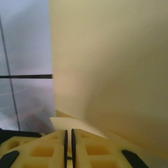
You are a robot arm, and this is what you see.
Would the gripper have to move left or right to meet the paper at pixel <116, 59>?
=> Right.
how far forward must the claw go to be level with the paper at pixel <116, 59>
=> 11 mm.
